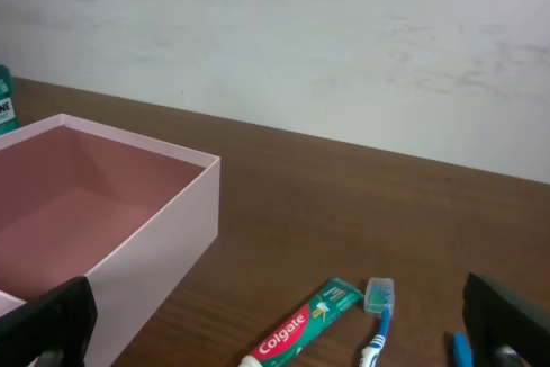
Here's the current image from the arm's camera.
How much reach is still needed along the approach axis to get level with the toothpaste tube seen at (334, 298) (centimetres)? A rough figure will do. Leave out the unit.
16

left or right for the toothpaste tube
right

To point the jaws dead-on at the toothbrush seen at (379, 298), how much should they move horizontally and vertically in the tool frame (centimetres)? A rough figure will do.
9 right, 16 down

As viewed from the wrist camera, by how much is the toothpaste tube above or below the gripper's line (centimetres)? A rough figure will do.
16 down

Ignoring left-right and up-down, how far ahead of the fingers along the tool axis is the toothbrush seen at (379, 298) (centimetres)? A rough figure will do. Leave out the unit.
16

